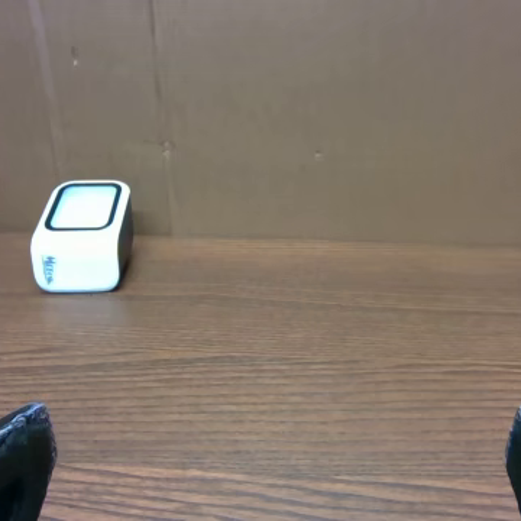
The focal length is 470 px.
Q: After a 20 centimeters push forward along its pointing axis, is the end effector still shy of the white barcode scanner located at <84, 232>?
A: Yes.
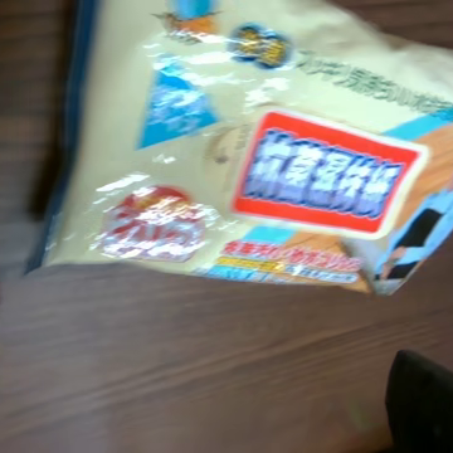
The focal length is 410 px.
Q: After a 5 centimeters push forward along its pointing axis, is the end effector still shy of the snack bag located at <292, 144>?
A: Yes.
